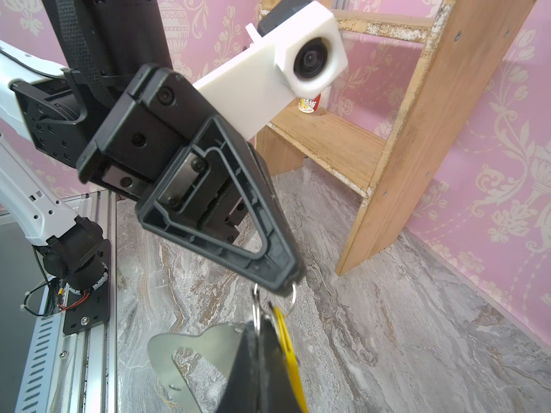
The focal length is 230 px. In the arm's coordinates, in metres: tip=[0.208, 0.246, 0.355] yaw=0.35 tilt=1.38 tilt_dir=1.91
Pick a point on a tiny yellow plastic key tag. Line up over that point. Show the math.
Tiny yellow plastic key tag: at (287, 353)
Spot straight below the gripper: (254, 333)
Offset right in the image ≈ 0.009 m
Offset up in the image ≈ -0.012 m
Image right, in the arm's axes = (cos(yaw), sin(yaw)) = (cos(0.35), sin(0.35)) = (0.939, 0.343)
Image up, in the arm's axes = (-sin(yaw), cos(yaw)) = (-0.343, 0.939)
Move = offset right × image right + offset up × image up = 0.009 × (0.939, 0.343) + (-0.012) × (-0.343, 0.939) = (0.013, -0.008) m
Goal = tip + move = (0.208, 0.246) + (0.013, -0.008) = (0.221, 0.238) m
Length of the move = √(0.013² + (-0.008)²) = 0.015 m
Lined up before the move (within 0.02 m)? 0.015 < 0.02, so yes
